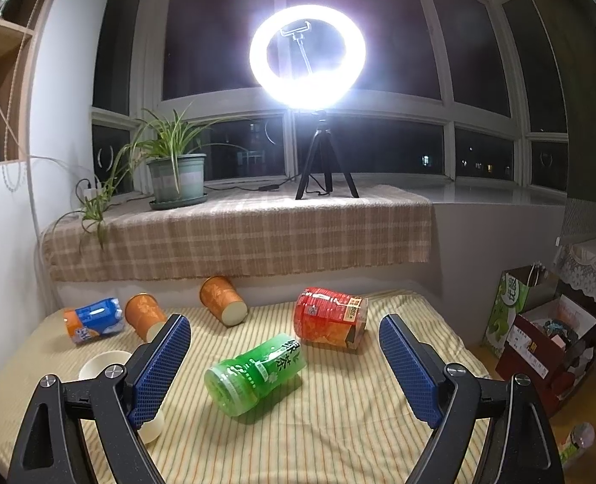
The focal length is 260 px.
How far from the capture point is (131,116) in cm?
95.8

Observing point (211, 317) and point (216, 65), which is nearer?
point (211, 317)

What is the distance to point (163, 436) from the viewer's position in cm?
20.7

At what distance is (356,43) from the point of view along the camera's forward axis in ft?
1.425

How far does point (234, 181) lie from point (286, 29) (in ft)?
2.674

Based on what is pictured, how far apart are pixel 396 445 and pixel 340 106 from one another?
4.190 feet

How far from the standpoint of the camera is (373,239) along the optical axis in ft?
1.635

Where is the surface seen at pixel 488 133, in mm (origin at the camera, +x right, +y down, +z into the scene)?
(1190, -672, 1207)

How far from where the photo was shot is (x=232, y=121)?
3.712ft

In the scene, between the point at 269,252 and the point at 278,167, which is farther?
the point at 278,167

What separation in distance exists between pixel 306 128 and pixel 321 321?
1.028 metres

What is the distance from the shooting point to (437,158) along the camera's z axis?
1273mm

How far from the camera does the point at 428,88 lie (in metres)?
1.146

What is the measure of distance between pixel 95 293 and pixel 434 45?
187.3 cm

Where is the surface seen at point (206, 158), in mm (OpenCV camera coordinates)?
(-443, -408, 1181)

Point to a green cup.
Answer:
(254, 374)

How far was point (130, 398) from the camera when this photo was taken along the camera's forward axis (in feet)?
0.190

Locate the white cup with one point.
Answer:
(105, 364)

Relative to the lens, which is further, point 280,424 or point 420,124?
point 420,124
